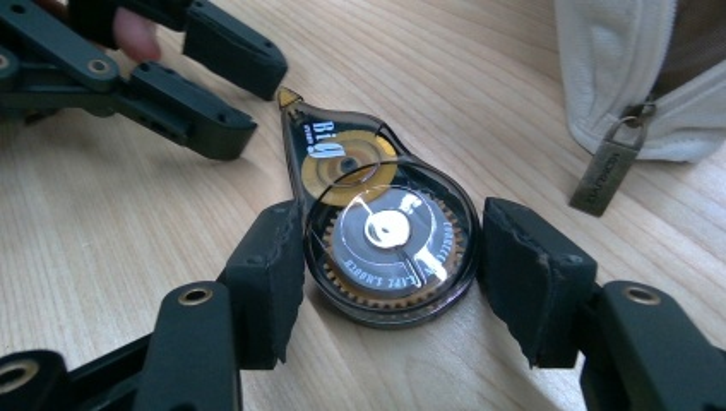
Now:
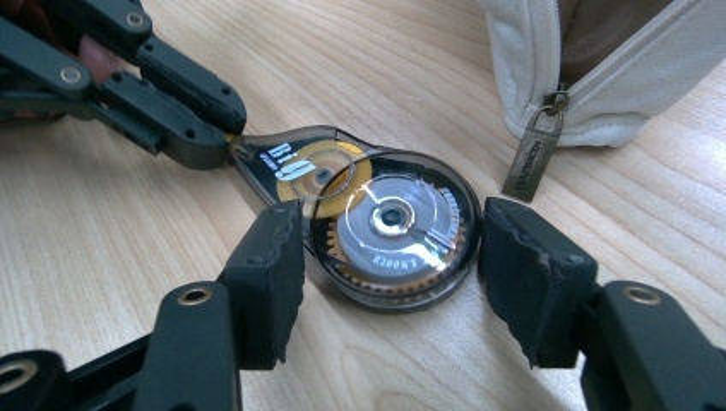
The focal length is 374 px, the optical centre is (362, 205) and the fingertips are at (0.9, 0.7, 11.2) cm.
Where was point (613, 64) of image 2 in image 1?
[718, 76]
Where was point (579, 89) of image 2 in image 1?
[670, 102]
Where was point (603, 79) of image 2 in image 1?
[700, 92]
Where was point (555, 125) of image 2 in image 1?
[637, 138]
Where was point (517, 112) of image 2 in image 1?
[590, 121]
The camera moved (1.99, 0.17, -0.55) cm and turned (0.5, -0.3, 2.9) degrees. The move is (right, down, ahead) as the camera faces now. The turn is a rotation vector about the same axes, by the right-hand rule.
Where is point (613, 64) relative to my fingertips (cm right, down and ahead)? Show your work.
Match in image 1: (718, 76)
Lens distortion: small
Without the rotation = (718, 76) rotated by (-0.5, 0.3, -2.9) degrees = (714, 61)
Shift in x = 714 - 613 = 101 px
Pixels from centre = 714 - 362 = 352 px
Depth = (focal length * move right - pixels from centre * move ahead) / shift = (374 * 1.99 - 352 * (-0.55)) / 101 = (744.26 - (-193.6)) / 101 = 937.86 / 101 = 9.3 cm
Right of the camera = (x - centre x) * depth / focal length = (613 - 362) * 9.3 / 374 = 6.2 cm
Down from the camera = (y - centre y) * depth / focal length = (64 - 205) * 9.3 / 374 = -3.5 cm
Offset = (right, down, depth) - fingertips = (6.2, -3.5, 9.3) - (0.9, 0.7, 11.2) = (5.3, -4.2, -1.9) cm
If I closed now, would that point be between the fingertips? no
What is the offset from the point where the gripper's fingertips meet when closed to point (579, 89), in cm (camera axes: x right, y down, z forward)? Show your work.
Match in image 1: (670, 102)
Lens distortion: small
Without the rotation = (670, 102) rotated by (-0.5, 0.3, -2.9) degrees = (667, 90)
Shift in x = 667 - 579 = 88 px
Pixels from centre = 667 - 362 = 305 px
Depth = (focal length * move right - pixels from centre * move ahead) / shift = (374 * 1.99 - 305 * (-0.55)) / 88 = (744.26 - (-167.75)) / 88 = 912.01 / 88 = 10.4 cm
Right of the camera = (x - centre x) * depth / focal length = (579 - 362) * 10.4 / 374 = 6.0 cm
Down from the camera = (y - centre y) * depth / focal length = (89 - 205) * 10.4 / 374 = -3.2 cm
Offset = (right, down, depth) - fingertips = (6.0, -3.2, 10.4) - (0.9, 0.7, 11.2) = (5.1, -3.9, -0.8) cm
If I closed now, would that point be between the fingertips? no
